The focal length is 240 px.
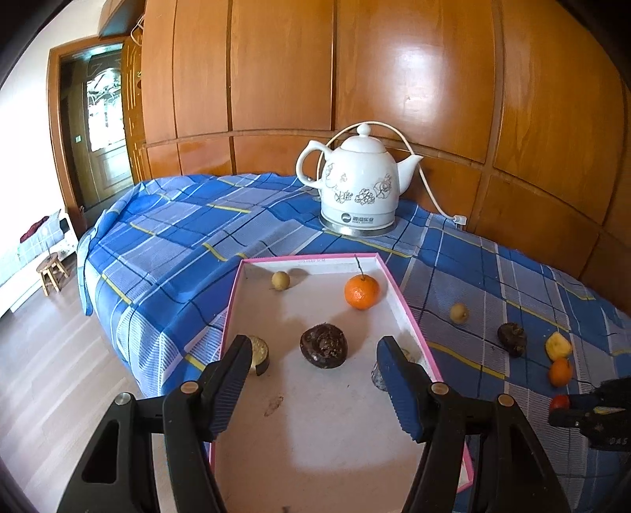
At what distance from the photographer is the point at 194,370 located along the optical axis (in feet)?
0.70

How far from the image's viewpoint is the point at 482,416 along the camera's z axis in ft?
0.19

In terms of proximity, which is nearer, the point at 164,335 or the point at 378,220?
the point at 164,335

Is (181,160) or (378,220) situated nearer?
(378,220)

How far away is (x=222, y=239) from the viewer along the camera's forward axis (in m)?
0.39

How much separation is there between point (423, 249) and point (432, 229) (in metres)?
0.11

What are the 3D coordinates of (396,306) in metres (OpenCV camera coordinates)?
(0.095, 0.035, 0.267)

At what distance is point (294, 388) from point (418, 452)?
0.13 metres

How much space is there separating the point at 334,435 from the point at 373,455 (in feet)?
0.12

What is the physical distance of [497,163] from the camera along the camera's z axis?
1.228 ft

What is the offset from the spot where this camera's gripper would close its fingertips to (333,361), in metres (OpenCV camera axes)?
(0.018, 0.043, 0.078)

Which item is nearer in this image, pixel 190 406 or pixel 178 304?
pixel 190 406

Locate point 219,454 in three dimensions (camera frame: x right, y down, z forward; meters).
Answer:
(-0.076, 0.145, 0.146)

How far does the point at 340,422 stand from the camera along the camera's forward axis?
0.580 feet

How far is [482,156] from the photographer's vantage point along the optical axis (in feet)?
1.27

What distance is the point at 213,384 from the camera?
0.08m

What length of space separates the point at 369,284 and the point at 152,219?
22.29 inches

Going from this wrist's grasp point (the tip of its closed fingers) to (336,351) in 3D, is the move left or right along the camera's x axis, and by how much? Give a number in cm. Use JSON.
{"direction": "right", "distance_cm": 2.1}

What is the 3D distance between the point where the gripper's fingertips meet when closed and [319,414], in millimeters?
99

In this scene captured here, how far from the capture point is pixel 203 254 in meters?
0.36

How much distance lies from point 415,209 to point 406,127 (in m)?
0.20

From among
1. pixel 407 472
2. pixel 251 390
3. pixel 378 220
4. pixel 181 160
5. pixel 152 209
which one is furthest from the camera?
pixel 181 160

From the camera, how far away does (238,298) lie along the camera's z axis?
27.6cm

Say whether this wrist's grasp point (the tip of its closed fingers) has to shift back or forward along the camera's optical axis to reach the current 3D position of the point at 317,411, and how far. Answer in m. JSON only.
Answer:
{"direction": "forward", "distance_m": 0.054}

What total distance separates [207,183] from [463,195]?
726 millimetres

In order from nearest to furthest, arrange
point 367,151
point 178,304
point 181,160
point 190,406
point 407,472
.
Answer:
point 190,406, point 407,472, point 178,304, point 367,151, point 181,160

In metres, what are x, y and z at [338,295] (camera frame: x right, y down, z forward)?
(0.031, 0.026, 0.302)
